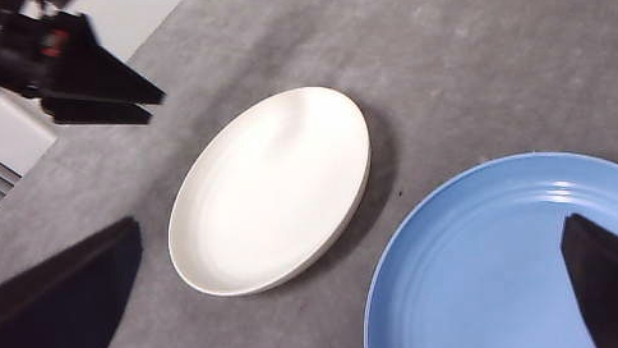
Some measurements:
> For someone standing behind the camera and looking the same way, is the blue plate at (473, 320) to their right or left?
A. right
B. left
A.
> With x increasing rightward, is the step dx from the image centre to the blue plate at (473, 320) positive?
A. no
B. yes
B.
